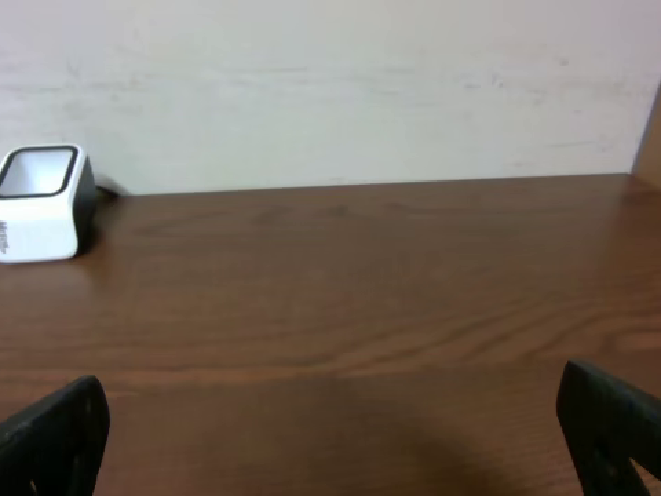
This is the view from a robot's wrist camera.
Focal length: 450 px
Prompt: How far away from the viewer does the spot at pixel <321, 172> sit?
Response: approximately 24.0 in

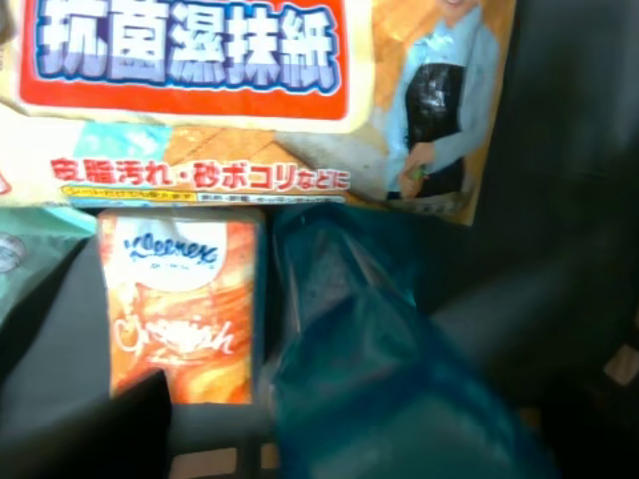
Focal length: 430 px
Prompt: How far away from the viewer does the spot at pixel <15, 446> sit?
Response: approximately 7.6 in

